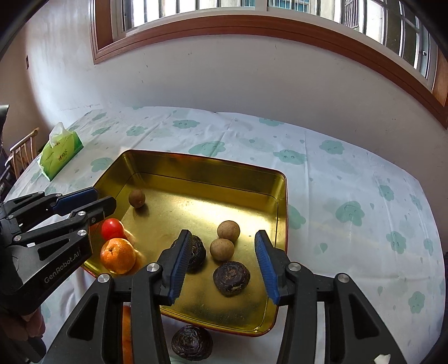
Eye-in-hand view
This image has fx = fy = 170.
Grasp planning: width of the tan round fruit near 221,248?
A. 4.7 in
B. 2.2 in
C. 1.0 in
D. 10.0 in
C.
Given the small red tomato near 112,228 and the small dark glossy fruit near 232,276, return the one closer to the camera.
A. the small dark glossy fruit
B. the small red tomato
A.
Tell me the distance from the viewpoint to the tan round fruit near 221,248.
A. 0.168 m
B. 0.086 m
A.
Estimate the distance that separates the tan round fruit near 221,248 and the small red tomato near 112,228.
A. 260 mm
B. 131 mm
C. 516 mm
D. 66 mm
B.
